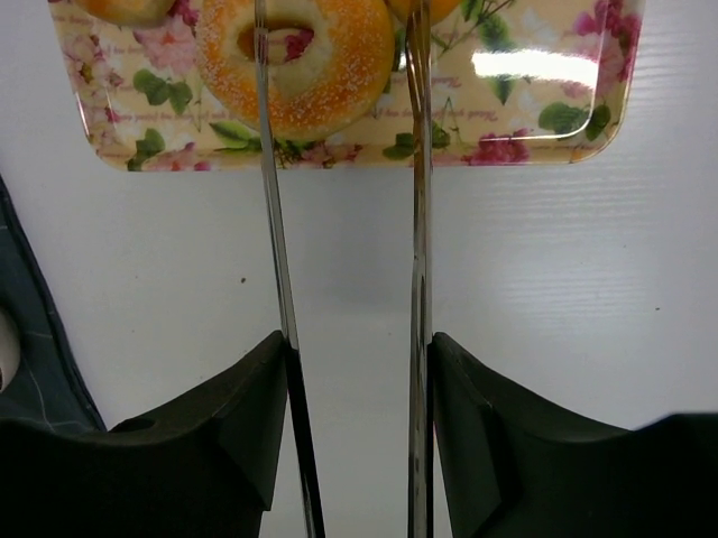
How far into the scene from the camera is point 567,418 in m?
0.076

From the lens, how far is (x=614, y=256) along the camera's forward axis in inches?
9.76

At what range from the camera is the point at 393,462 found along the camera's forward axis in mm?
336

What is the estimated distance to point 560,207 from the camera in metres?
0.242

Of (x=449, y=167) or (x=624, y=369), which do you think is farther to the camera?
(x=624, y=369)

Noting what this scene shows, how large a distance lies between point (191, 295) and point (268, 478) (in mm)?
219

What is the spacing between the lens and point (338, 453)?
0.342 metres

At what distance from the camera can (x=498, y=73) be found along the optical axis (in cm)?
21.9

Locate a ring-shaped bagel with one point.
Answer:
[294, 56]

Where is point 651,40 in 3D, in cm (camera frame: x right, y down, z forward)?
(13.4, -11.0, 20.6)

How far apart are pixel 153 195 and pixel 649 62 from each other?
285 mm

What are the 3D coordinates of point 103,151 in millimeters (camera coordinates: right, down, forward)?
(-155, -72, 257)

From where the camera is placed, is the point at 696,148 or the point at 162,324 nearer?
the point at 696,148

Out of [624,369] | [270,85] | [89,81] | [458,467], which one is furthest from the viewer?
[624,369]

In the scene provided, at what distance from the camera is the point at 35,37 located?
0.826 ft

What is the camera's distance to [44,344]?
0.341 meters

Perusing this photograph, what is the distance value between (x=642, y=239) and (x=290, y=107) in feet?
0.659

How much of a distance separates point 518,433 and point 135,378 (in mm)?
354
